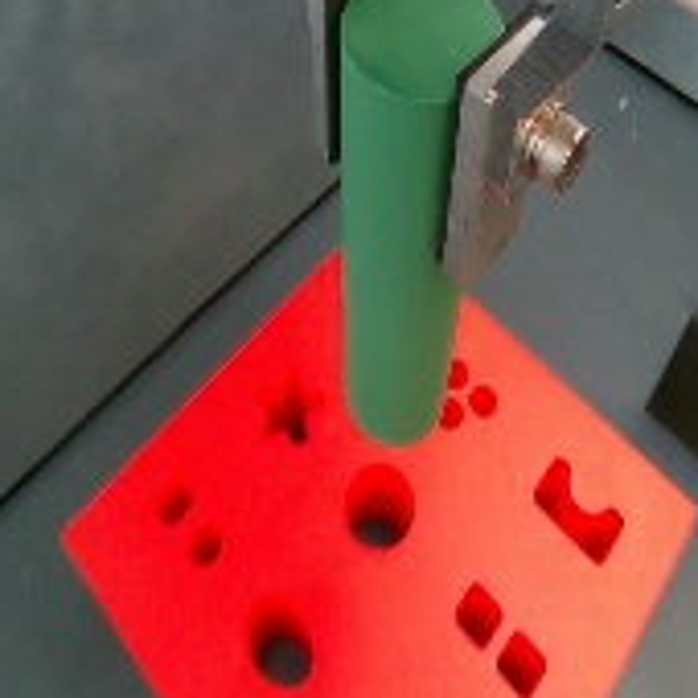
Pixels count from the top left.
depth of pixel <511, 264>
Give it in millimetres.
460mm
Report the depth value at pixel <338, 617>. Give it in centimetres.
31cm
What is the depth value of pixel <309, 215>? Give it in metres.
0.48m
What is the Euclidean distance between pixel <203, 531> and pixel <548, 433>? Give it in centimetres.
18cm
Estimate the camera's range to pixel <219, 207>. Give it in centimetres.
44cm
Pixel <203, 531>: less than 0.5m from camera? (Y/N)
Y
